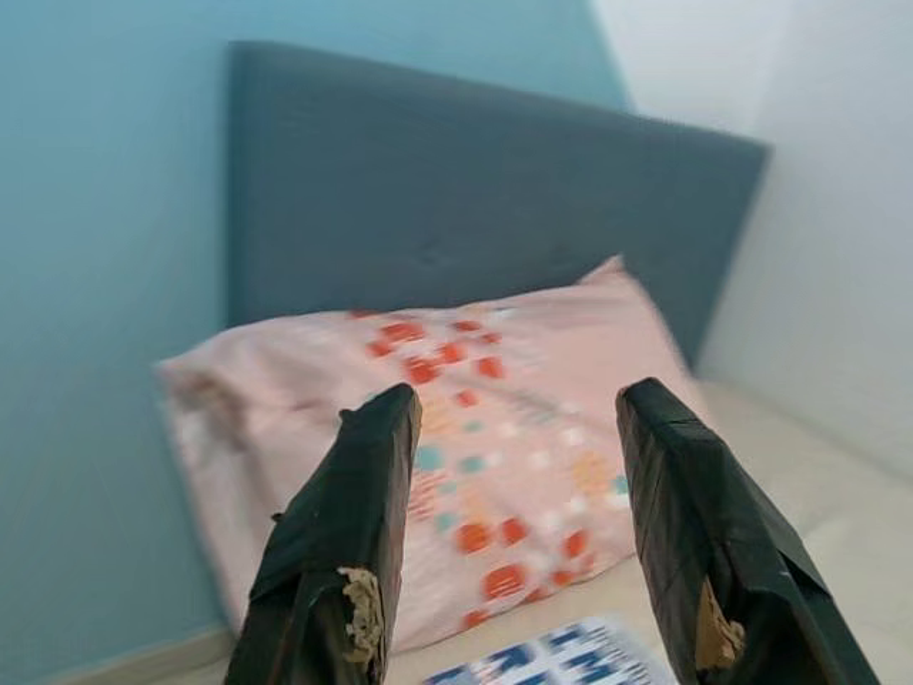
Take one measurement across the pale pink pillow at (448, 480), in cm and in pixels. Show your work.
Physical size ≈ 33.0 cm
Opposite edges: (418, 310), (474, 623)
Size in the image = √((474 − 418)² + (623 − 310)²) = 318 px
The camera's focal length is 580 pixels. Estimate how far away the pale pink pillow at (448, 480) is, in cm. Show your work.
Distance = focal length × physical size / size in the image = 580 × 33.0 / 318 = 60.2 cm
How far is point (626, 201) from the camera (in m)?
0.845
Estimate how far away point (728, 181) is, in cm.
93.7
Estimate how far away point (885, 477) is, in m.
0.851
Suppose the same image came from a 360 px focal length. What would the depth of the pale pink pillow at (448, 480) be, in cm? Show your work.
Distance = focal length × physical size / size in the image = 360 × 33.0 / 318 = 37.4 cm
